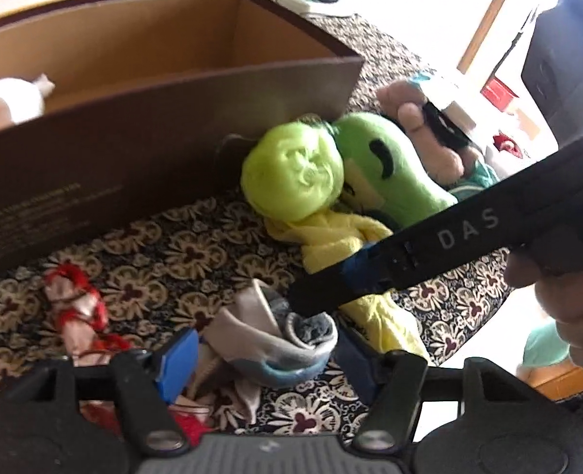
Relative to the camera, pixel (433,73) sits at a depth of 604 millimeters.
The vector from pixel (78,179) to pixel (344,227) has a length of 174 millimeters.
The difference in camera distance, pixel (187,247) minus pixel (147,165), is 39 millimeters.
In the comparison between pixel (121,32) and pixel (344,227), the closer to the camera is pixel (344,227).
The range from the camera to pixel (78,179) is 182 millimeters.
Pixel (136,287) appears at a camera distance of 219 millimeters.
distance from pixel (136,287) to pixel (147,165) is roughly 80 millimeters
